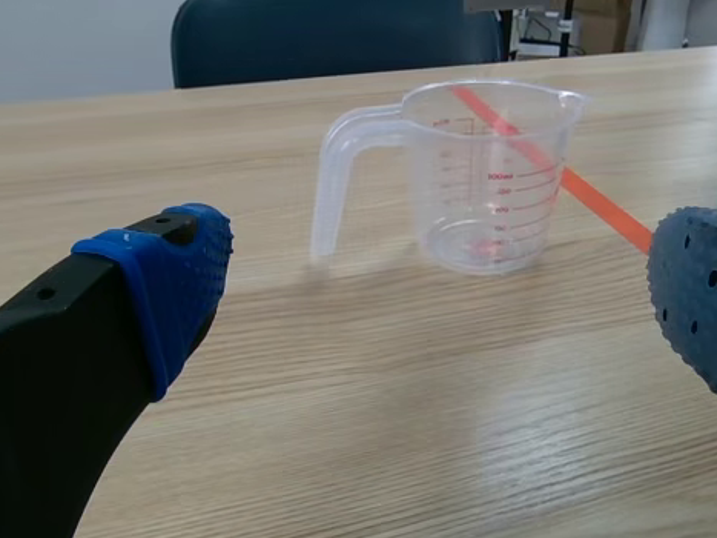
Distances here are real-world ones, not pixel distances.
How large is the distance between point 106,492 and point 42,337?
17.8cm

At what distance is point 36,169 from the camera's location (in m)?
0.48

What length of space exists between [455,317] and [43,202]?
309mm

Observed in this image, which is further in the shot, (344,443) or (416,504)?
(344,443)

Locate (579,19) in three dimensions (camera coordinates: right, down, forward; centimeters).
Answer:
(89.1, -100.6, 234.3)

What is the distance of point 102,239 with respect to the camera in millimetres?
95

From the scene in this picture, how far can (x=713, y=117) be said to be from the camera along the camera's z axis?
540mm

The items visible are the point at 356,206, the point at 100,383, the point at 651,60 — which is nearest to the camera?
the point at 100,383

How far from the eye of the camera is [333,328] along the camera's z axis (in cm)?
30.5

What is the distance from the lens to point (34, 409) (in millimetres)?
76

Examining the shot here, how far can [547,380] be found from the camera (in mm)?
269

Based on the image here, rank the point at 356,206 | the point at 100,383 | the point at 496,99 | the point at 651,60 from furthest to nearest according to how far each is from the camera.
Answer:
1. the point at 651,60
2. the point at 356,206
3. the point at 496,99
4. the point at 100,383

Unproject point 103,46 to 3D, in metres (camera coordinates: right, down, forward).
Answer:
(-0.425, -0.371, 1.003)

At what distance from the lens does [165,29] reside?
3.495ft

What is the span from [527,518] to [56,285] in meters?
0.18

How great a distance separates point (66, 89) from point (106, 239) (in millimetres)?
1039

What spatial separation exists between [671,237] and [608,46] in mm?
2609

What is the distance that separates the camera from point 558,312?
0.31m

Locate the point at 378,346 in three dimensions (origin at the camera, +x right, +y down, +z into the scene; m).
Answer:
(0.010, 0.037, 0.293)

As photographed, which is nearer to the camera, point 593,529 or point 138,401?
point 138,401

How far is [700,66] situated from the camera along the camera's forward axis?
68.9cm

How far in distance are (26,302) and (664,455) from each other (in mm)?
233

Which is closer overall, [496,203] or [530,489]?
[530,489]
